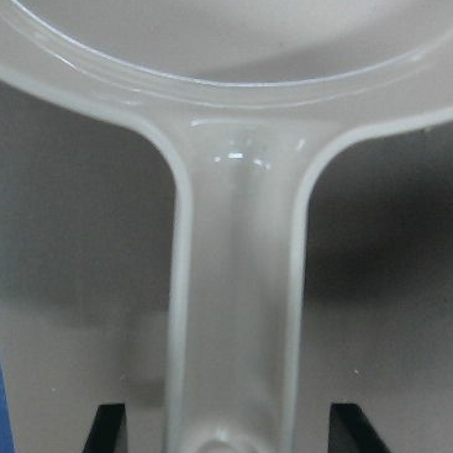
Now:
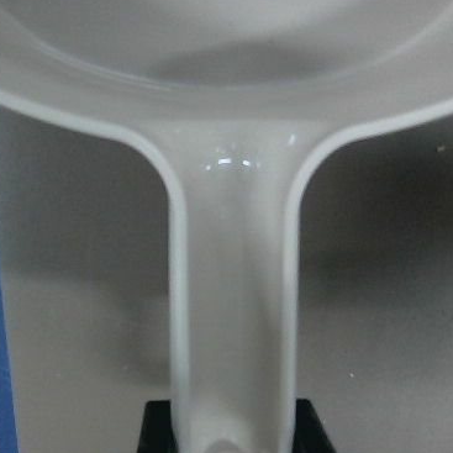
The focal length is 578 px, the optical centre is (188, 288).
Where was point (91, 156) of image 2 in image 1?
[73, 161]
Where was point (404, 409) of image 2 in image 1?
[414, 404]
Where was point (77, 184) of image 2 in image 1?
[60, 191]
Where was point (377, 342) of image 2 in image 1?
[379, 335]
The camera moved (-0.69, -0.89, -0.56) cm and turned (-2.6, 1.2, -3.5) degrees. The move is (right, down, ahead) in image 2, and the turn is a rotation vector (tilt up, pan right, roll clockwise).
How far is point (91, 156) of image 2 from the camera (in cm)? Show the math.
Same point in image 1: (73, 161)
Lens distortion: small
Without the rotation = (73, 161) rotated by (2.6, -1.2, 3.5) degrees = (68, 125)
Shift in y = 125 − 156 = -31 px
Pixels from centre = 125 − 288 = -163 px
Depth = (focal length × move down − pixels from centre × move ahead) ÷ shift = (578 × (-0.89) − (-163) × (-0.56)) ÷ (-31) = (-514.42 − 91.28) ÷ (-31) = -605.7 ÷ (-31) = 19.5 cm
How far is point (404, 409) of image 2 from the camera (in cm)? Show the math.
Same point in image 1: (414, 404)
Lens distortion: small
Without the rotation = (414, 404) rotated by (2.6, -1.2, 3.5) degrees = (392, 389)
Shift in y = 389 − 409 = -20 px
Pixels from centre = 389 − 288 = 101 px
Depth = (focal length × move down − pixels from centre × move ahead) ÷ shift = (578 × (-0.89) − 101 × (-0.56)) ÷ (-20) = (-514.42 − (-56.56)) ÷ (-20) = -457.86 ÷ (-20) = 22.9 cm
